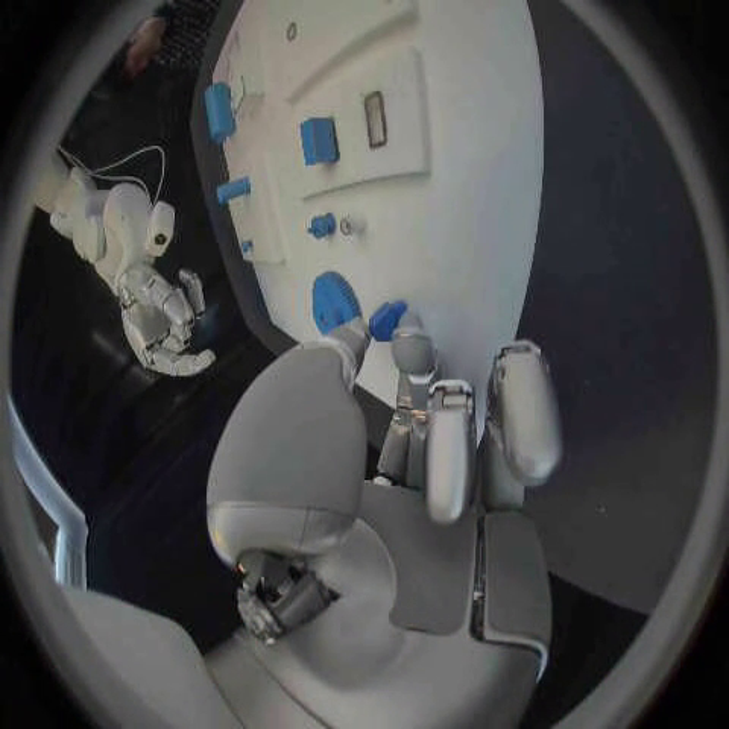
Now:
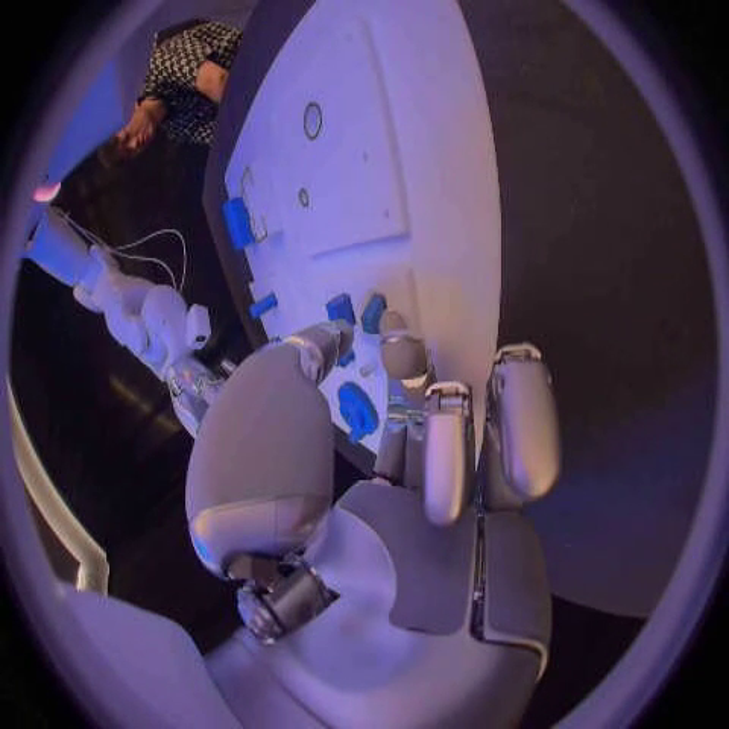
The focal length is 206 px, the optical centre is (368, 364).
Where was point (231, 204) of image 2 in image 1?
[214, 88]
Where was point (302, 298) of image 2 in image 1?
[278, 166]
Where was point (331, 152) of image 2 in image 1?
out of view
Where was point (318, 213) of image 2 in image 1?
[306, 42]
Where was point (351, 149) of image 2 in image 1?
out of view
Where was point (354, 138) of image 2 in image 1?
out of view
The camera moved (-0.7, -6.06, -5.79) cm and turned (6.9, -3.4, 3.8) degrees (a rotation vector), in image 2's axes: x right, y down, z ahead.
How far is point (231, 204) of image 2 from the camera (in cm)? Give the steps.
Same point in image 1: (214, 88)
Lens distortion: too large to triangulate
Depth by eye ≈ 21.2 cm
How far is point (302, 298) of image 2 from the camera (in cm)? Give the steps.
Same point in image 1: (278, 166)
Lens distortion: too large to triangulate
Depth by eye ≈ 22.3 cm
